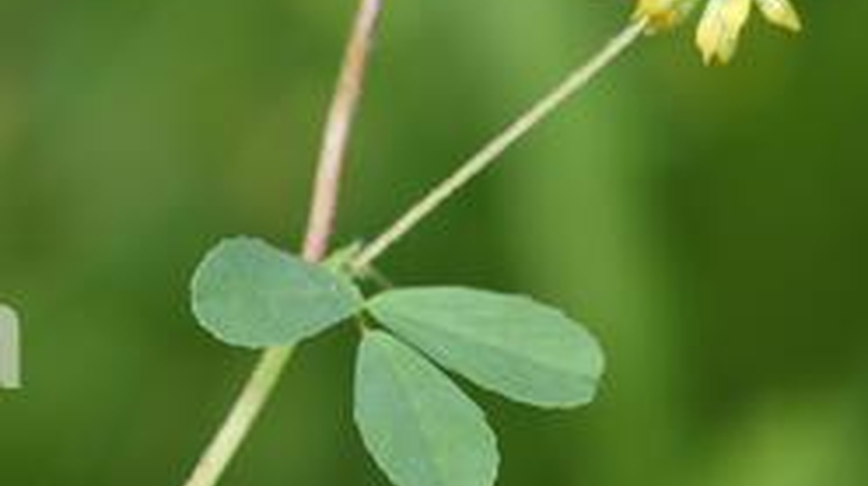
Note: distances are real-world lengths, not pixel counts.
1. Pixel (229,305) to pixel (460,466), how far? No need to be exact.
It's about 15mm.
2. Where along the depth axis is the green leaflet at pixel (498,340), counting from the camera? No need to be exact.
Looks like 231mm.
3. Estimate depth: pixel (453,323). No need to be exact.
234mm.
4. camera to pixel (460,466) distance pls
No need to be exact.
The camera is 225mm from pixel (460,466).
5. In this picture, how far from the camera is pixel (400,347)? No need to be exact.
Close to 234mm.
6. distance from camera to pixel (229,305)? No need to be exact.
218mm from the camera.
